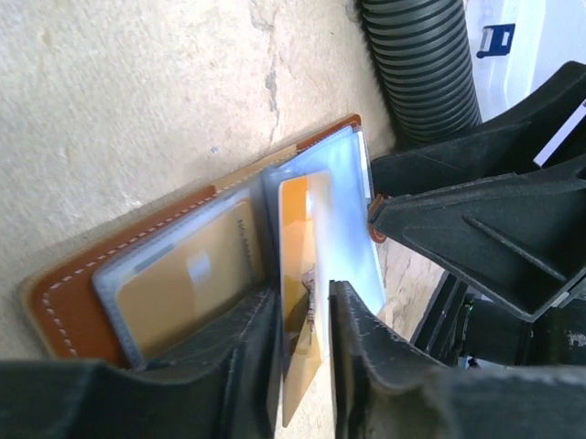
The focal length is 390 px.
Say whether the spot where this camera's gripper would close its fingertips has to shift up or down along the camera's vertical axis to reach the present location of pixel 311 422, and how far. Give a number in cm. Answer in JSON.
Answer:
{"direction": "down", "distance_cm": 7.9}

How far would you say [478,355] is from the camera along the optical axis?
14.71 inches

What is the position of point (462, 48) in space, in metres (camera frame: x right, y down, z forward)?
(0.084, -0.085, 0.187)

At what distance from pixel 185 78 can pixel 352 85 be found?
100mm

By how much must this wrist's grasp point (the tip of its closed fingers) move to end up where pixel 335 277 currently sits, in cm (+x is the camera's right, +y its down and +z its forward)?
(1.4, 0.1, 2.8)

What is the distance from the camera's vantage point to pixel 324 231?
16.4 centimetres

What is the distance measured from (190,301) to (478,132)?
0.161 meters

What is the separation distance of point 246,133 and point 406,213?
71 millimetres

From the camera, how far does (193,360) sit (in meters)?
0.076

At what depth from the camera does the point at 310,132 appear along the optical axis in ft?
0.559

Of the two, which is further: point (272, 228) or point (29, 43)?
point (272, 228)

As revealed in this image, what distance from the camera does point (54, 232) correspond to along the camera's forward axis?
9.5cm

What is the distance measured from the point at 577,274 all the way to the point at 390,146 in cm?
12.5

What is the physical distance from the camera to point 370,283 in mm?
206

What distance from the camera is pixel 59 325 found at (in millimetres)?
94

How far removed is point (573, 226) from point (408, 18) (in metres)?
0.114

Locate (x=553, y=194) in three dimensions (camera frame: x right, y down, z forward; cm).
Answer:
(10.2, -1.0, 14.5)

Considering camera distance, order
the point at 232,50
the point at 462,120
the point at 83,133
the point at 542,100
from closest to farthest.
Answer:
1. the point at 83,133
2. the point at 232,50
3. the point at 542,100
4. the point at 462,120

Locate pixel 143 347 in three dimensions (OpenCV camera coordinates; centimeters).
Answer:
(-4.0, 3.5, 10.9)

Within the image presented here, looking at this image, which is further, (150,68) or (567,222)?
(567,222)

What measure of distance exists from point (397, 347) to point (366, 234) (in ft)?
0.387

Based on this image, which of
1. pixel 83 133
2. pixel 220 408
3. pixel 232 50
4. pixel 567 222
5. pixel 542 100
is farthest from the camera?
pixel 542 100

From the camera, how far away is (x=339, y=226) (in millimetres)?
176

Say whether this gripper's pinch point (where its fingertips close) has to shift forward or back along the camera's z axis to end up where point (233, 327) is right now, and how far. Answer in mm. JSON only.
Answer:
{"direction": "back", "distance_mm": 50}

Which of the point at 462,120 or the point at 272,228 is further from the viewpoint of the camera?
the point at 462,120

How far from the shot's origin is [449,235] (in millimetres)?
161

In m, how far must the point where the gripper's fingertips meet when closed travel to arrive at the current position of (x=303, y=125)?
0.067
